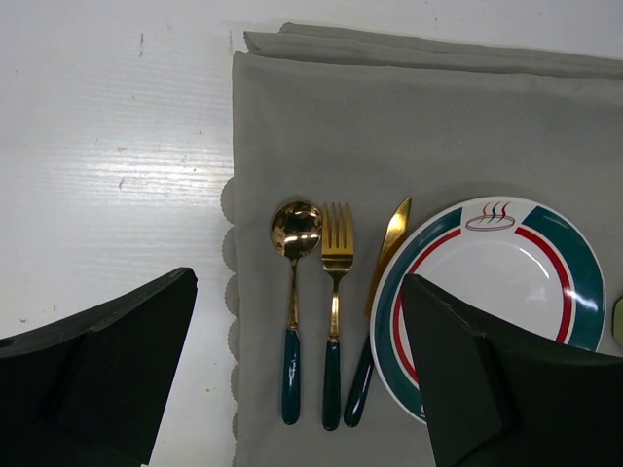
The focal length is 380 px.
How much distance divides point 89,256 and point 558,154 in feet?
1.24

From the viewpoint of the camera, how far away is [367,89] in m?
0.26

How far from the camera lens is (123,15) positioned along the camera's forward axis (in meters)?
0.27

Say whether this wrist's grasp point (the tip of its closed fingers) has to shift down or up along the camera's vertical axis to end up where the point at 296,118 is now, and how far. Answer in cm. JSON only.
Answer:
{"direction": "up", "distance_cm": 10.1}

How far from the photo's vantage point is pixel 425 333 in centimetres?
11.9

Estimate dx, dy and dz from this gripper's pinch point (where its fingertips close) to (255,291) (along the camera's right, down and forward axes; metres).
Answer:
(-0.036, 0.024, 0.140)

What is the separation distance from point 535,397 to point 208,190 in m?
0.26

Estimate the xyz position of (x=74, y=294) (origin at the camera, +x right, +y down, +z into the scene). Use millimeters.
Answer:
(-183, 44, 292)

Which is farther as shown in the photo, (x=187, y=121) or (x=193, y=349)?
(x=193, y=349)

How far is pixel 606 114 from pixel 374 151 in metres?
0.18

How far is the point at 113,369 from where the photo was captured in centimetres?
8.8

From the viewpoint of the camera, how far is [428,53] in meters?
0.28

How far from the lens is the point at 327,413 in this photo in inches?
12.40

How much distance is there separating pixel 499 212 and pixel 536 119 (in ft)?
0.25

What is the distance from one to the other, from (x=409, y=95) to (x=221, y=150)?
143 mm

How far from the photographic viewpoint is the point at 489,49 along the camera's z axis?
0.972 ft

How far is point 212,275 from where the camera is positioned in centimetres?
30.1

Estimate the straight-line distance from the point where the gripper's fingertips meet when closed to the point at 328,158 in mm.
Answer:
159

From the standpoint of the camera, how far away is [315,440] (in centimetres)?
32.1

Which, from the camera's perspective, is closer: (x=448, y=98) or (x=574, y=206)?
(x=448, y=98)

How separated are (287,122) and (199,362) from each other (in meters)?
0.20

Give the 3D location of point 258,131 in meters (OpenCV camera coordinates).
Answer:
(-0.037, -0.074, 0.269)

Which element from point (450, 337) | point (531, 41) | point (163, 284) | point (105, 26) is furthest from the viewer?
point (531, 41)

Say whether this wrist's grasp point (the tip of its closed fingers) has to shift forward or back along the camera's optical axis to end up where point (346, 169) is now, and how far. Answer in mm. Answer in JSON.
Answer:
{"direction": "forward", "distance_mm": 143}

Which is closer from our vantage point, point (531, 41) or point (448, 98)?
point (448, 98)

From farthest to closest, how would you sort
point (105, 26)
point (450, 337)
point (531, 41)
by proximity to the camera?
point (531, 41)
point (105, 26)
point (450, 337)

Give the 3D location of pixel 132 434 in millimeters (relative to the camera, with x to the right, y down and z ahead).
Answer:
(-46, 51, 98)
